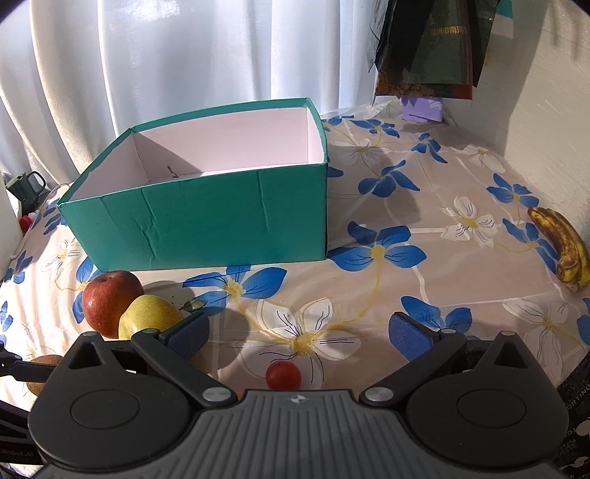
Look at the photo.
the surface at x=81, y=355 distance from viewpoint	63 mm
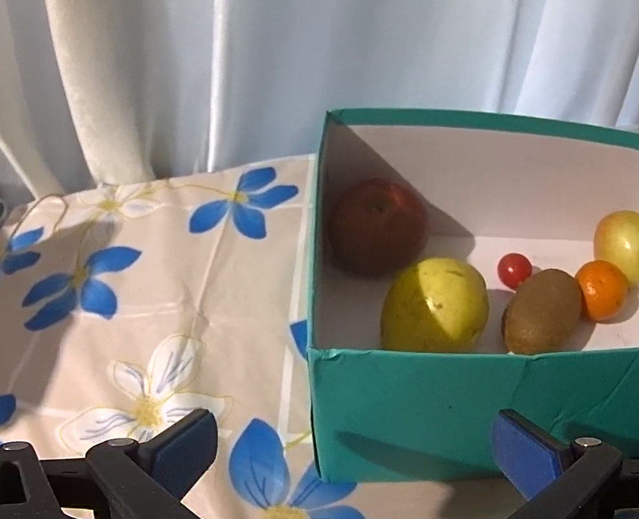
the surface at x=453, y=372 distance from viewpoint	159 mm
